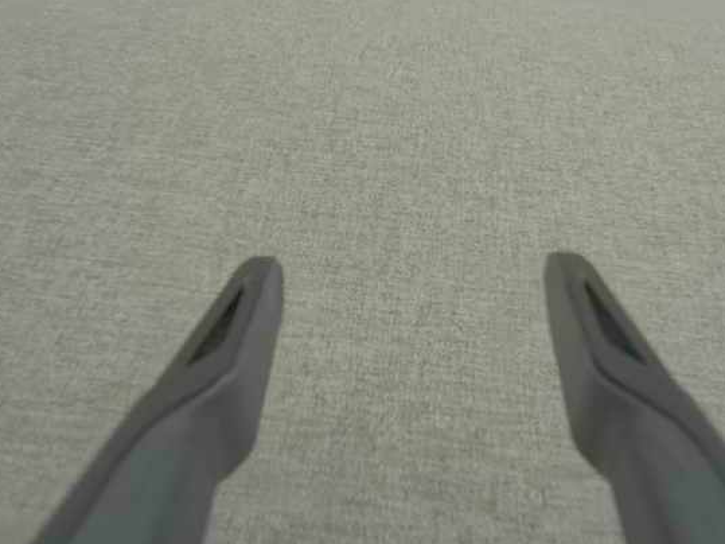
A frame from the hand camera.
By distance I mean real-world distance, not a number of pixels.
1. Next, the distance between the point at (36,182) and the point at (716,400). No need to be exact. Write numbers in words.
one hundred ninety-three millimetres
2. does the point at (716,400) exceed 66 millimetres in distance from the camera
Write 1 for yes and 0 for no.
1
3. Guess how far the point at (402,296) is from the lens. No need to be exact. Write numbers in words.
one hundred seventy-four millimetres
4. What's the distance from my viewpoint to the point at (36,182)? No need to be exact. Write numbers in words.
one hundred ninety-eight millimetres
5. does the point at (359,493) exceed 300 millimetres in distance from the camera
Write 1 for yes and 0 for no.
0
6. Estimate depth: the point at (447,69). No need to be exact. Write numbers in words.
two hundred fifty-six millimetres
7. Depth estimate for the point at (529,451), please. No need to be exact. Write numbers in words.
one hundred forty-eight millimetres
